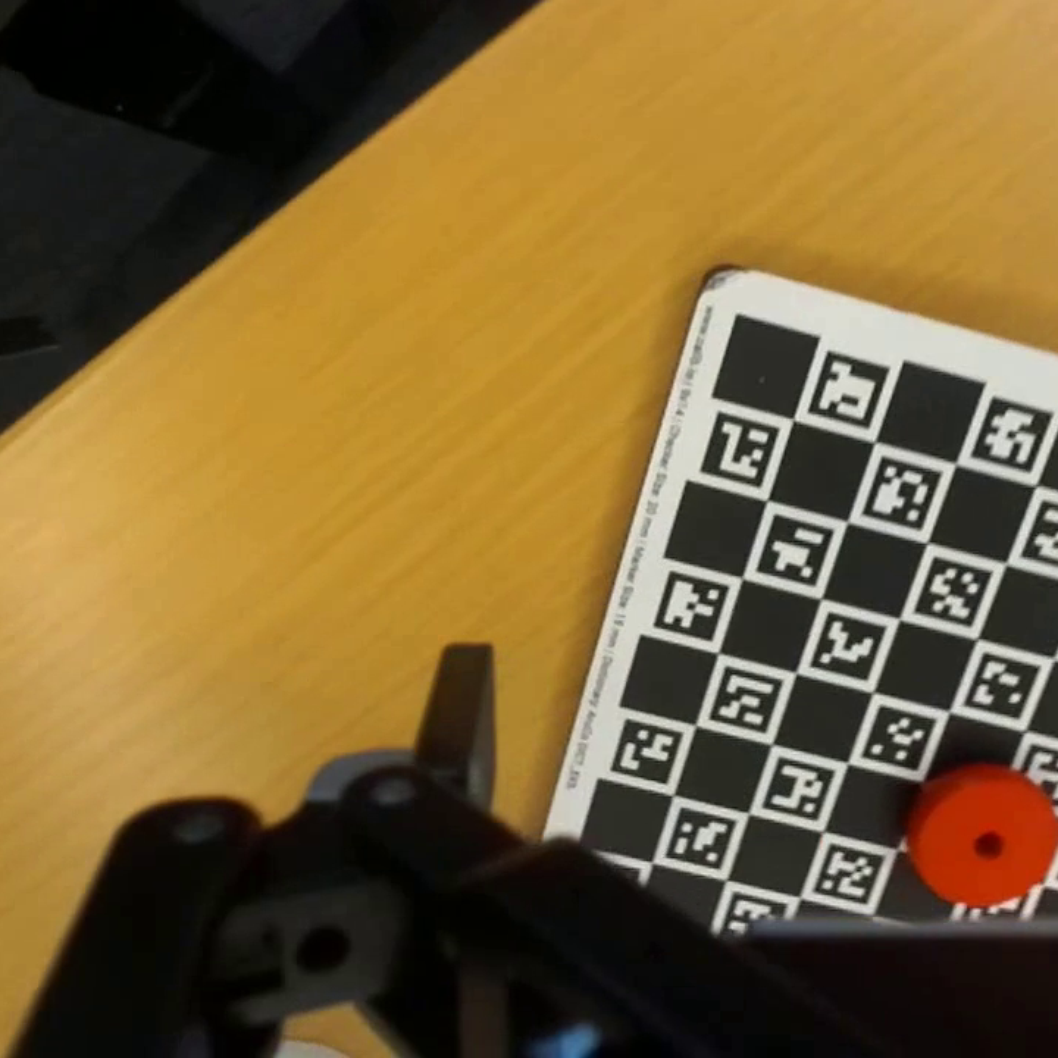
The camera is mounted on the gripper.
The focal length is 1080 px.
Moving the checkered board at x=948, y=509 toward the orange-red disc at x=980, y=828: up or down, as seen in the picture? down
Would the orange-red disc turn out too wide for fingers spreading to 21 mm? Write 1 for yes and 0 for no. 1
To sit in the horizontal centre of the image, should the checkered board at x=948, y=509 move right or left? left
